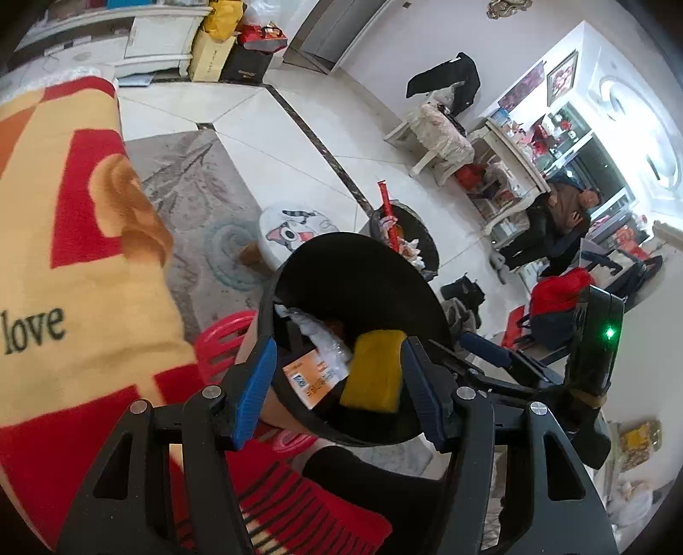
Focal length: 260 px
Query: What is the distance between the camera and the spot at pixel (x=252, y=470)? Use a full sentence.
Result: Looking through the camera, the spot at pixel (x=252, y=470) is about 107 millimetres away.
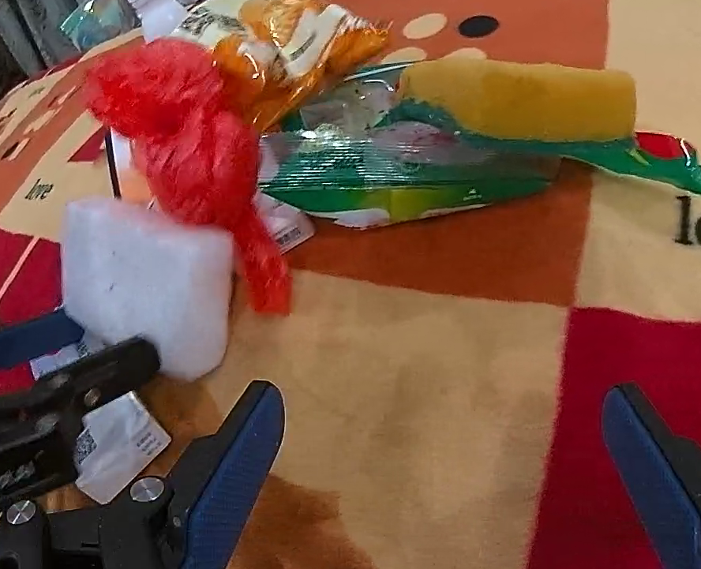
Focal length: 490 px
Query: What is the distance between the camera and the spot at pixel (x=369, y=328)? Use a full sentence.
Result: Looking through the camera, the spot at pixel (x=369, y=328) is about 186 millimetres away.
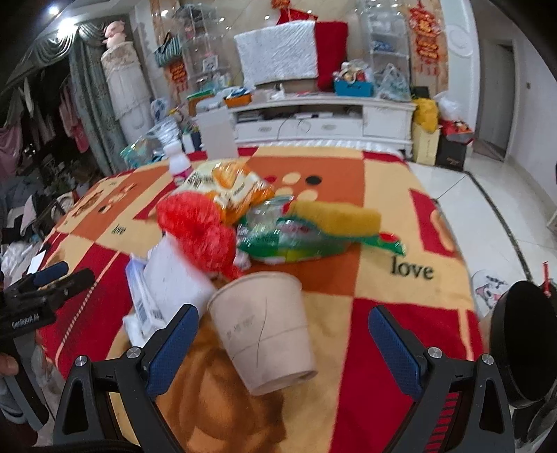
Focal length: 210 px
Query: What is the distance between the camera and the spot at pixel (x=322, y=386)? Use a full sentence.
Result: Looking through the camera, the spot at pixel (x=322, y=386) is about 147 millimetres away.
